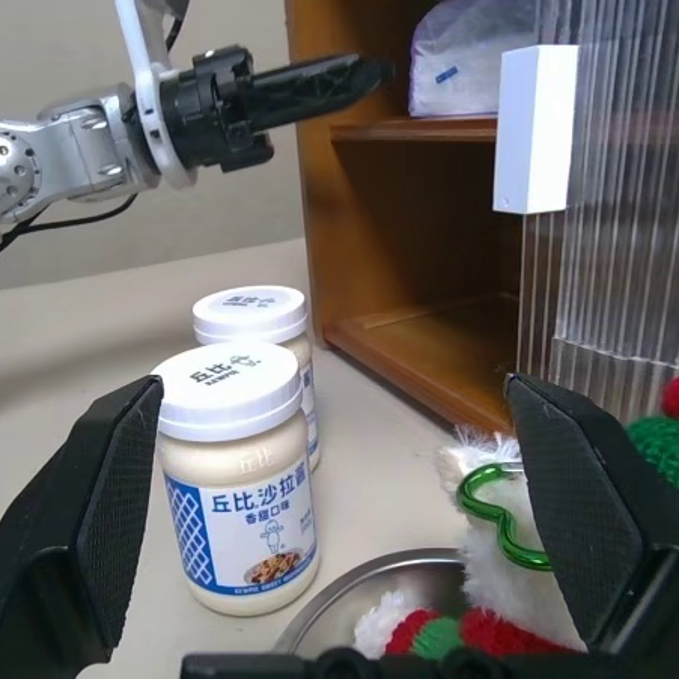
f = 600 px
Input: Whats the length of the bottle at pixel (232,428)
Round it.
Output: ~0.11 meters
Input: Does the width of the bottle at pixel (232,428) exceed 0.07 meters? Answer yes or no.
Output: no
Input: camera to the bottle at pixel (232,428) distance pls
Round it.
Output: ~0.21 meters
